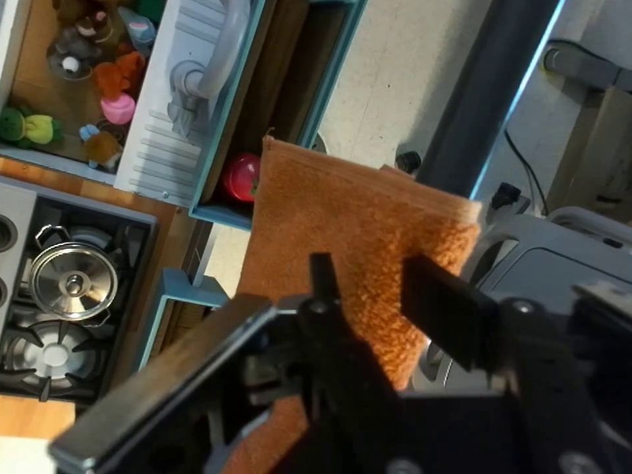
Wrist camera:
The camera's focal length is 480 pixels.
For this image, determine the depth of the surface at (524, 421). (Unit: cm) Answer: 8.6 cm
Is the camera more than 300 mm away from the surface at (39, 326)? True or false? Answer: true
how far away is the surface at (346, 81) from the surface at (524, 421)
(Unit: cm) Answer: 110.4 cm
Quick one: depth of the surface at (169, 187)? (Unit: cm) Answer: 60.6 cm
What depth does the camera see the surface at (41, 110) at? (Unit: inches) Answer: 24.0 in
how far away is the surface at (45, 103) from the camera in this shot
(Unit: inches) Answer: 23.9 in
